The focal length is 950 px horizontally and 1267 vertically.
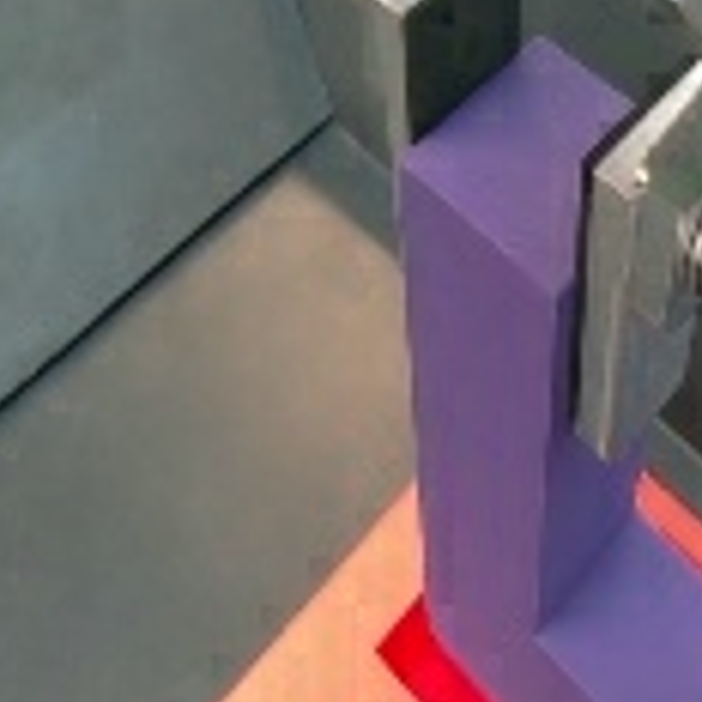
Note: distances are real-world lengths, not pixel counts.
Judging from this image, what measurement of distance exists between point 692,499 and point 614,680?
12.71 inches

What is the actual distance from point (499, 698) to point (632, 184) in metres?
0.114

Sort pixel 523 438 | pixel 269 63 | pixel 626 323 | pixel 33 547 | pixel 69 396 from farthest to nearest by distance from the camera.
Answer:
pixel 269 63 > pixel 69 396 > pixel 33 547 > pixel 523 438 > pixel 626 323

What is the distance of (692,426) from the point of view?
47.7 cm

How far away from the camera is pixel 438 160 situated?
141 millimetres

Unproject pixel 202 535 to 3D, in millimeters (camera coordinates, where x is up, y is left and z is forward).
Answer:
(-71, 74, 489)

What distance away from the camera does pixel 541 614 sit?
0.564ft

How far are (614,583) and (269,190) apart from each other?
0.451 meters

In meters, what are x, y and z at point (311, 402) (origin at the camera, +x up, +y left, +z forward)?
(-0.022, 0.020, 0.523)

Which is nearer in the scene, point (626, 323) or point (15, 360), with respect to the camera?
point (626, 323)

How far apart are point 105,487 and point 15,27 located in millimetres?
197

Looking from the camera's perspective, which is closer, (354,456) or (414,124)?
(414,124)

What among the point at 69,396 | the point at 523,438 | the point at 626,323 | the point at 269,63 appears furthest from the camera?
the point at 269,63

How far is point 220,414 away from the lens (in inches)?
20.70

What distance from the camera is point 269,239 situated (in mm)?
586

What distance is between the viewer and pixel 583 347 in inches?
5.25

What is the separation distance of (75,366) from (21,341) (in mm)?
29

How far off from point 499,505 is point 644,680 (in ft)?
0.128

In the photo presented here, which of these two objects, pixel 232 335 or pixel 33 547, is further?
pixel 232 335

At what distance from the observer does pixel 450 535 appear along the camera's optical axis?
18.3cm

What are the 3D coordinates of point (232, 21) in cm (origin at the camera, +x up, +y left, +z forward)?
(14.8, 6.8, 60.8)

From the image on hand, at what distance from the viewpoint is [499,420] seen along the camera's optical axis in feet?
0.495

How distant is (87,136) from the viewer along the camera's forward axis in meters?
0.569
